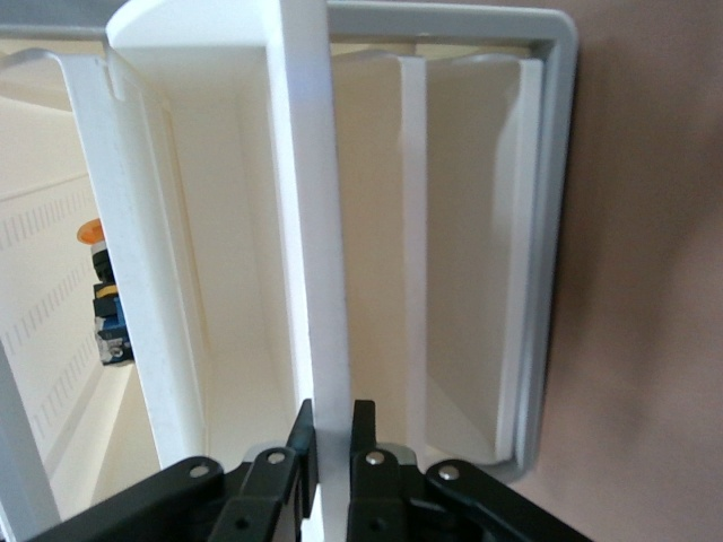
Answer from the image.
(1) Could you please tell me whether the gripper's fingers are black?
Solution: Yes, they are black.
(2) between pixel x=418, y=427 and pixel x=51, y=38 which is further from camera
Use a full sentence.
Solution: From the camera's viewpoint, the farther of pixel x=418, y=427 and pixel x=51, y=38 is pixel x=418, y=427.
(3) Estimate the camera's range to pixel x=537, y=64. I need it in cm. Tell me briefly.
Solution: The range from the camera to pixel x=537, y=64 is 21.8 cm.
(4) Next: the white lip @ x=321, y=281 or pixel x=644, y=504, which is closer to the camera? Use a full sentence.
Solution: Measured from the camera, the closer of the white lip @ x=321, y=281 and pixel x=644, y=504 is the white lip @ x=321, y=281.
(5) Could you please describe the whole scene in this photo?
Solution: A black two-fingered gripper reaches in from the bottom edge toward a white plastic unit with several compartments or shelves and a grey rim. A small multicoloured object with orange, black and blue parts sits inside at the left. A plain brownish surface fills the right side.
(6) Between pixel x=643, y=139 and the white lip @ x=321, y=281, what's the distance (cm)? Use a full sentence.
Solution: The distance of pixel x=643, y=139 from the white lip @ x=321, y=281 is about 16.7 cm.
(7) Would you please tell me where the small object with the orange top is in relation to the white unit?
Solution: It is inside the white unit, behind a white panel edge on the left.
